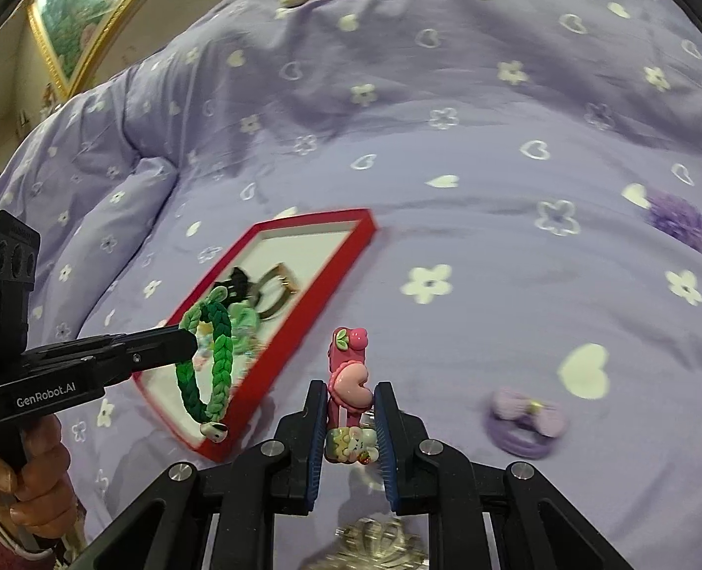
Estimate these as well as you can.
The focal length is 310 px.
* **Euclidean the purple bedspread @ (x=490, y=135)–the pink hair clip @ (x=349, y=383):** 39cm
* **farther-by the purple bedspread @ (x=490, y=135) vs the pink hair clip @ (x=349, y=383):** 24cm
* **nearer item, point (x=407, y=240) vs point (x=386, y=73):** point (x=407, y=240)
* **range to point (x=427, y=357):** 20cm
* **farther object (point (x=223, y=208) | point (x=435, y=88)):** point (x=223, y=208)
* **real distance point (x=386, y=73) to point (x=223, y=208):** 39cm
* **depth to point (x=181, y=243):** 54cm
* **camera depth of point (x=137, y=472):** 19cm
